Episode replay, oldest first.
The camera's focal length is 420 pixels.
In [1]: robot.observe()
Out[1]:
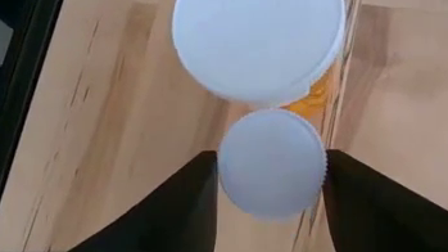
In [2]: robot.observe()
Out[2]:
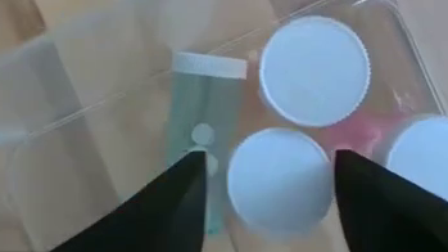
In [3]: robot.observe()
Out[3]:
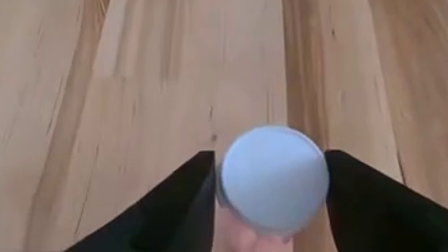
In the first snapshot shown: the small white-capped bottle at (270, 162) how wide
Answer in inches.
1.0
